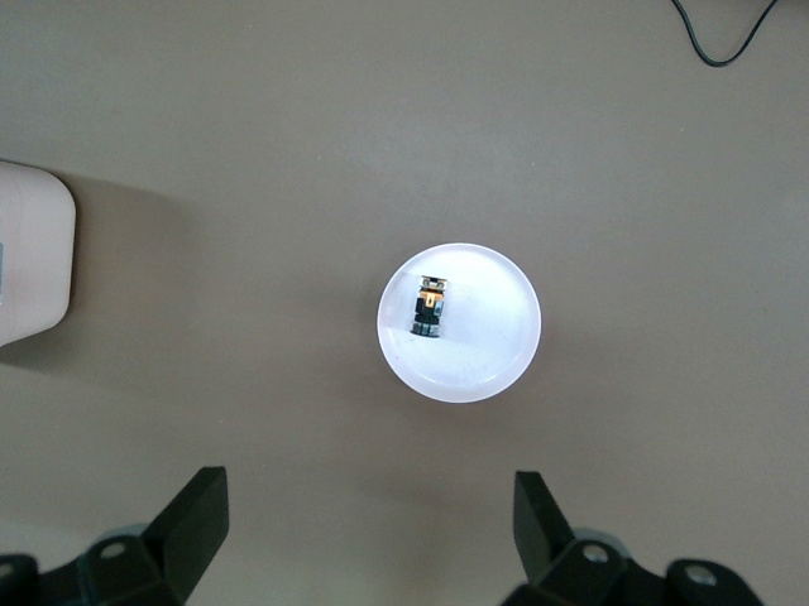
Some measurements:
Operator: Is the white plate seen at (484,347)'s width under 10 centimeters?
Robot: no
